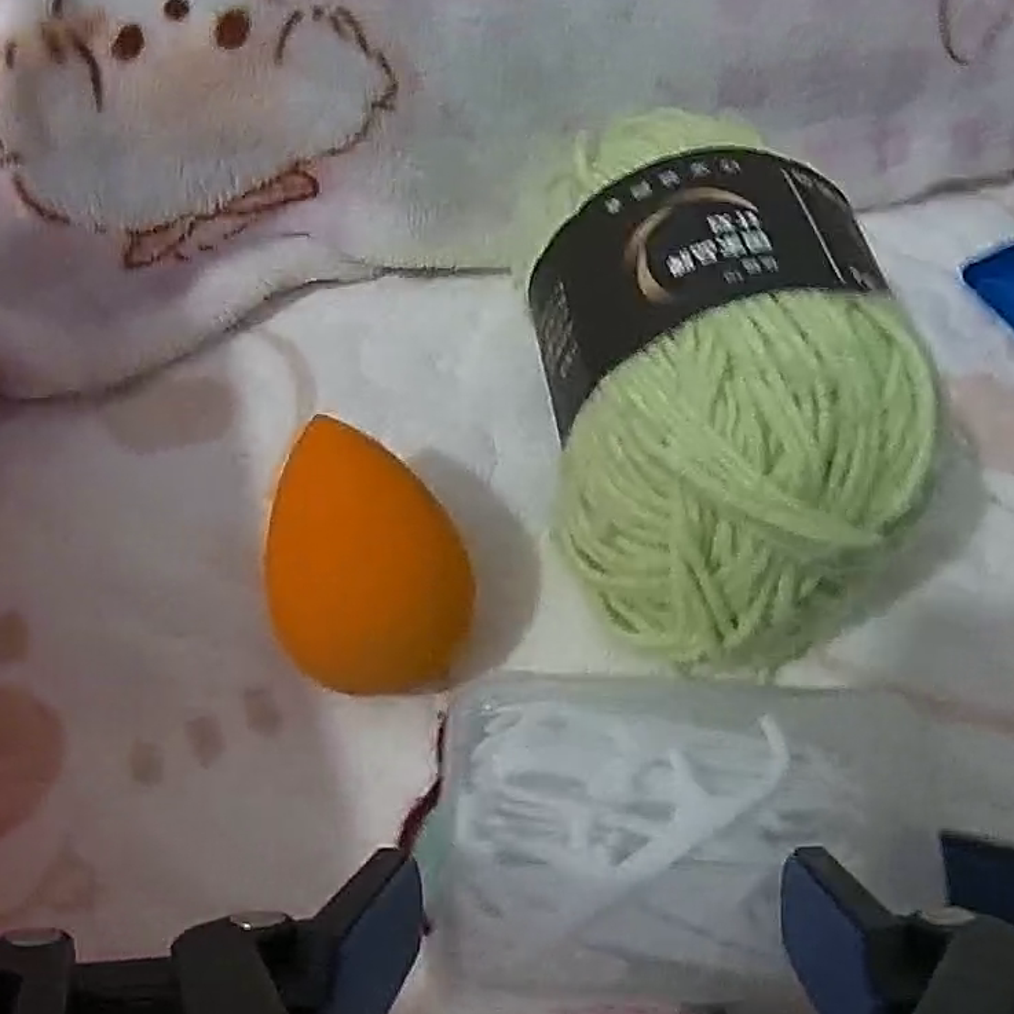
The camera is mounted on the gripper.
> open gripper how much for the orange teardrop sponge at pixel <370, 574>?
3.8 centimetres
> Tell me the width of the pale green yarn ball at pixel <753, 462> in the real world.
7.1 centimetres
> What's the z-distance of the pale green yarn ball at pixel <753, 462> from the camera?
15.6 centimetres
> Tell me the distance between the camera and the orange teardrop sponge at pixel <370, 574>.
17.1 centimetres
